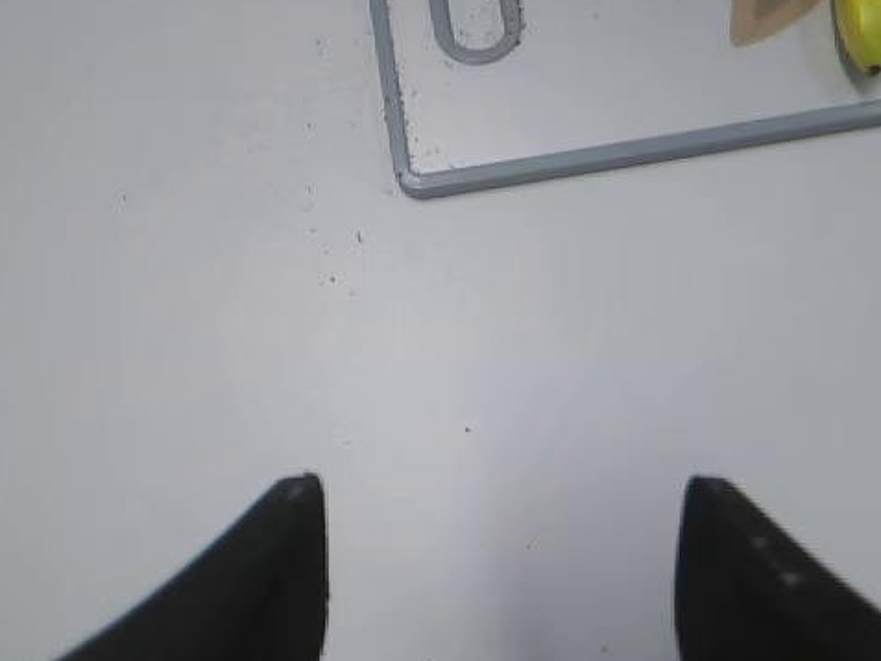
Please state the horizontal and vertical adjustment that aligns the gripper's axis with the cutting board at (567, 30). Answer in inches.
Move the gripper 1.3 in right and 1.8 in up.

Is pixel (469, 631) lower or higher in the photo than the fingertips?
In the photo, pixel (469, 631) appears lower than the fingertips.

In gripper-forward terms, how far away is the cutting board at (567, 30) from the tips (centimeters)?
Estimated 33.1 cm.

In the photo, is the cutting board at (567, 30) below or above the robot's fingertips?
In the photo, the cutting board at (567, 30) is above the robot's fingertips.

